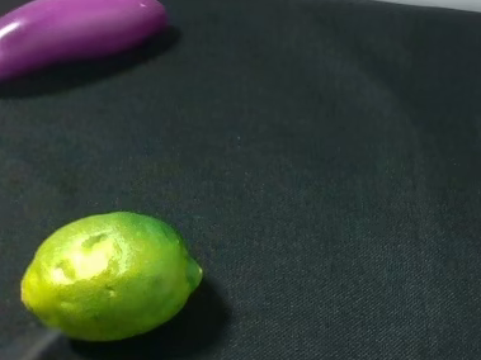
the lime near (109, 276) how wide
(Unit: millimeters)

71 millimeters

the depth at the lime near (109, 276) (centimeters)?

33 centimeters

